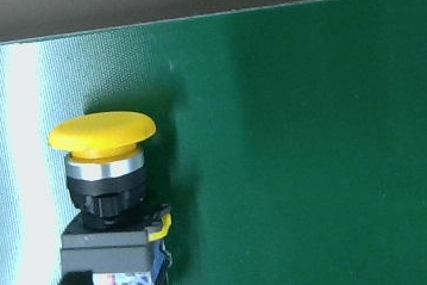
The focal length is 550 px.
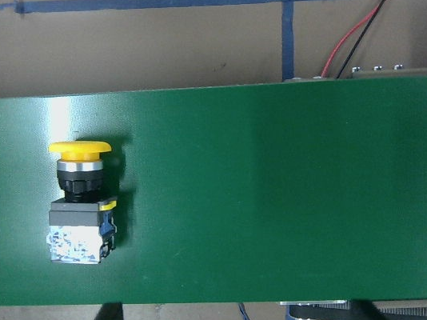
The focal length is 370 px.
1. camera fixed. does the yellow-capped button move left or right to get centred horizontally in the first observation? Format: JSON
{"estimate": "right"}
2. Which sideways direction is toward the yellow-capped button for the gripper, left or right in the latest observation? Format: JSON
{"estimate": "left"}
